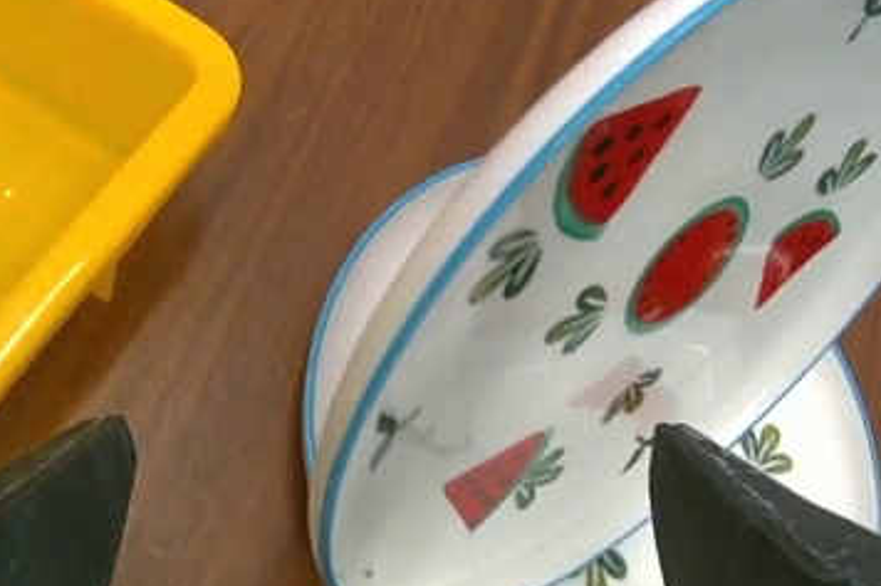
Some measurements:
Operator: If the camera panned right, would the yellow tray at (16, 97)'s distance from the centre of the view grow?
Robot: yes
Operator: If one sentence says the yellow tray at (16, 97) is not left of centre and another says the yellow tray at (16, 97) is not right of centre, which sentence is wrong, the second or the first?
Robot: the first
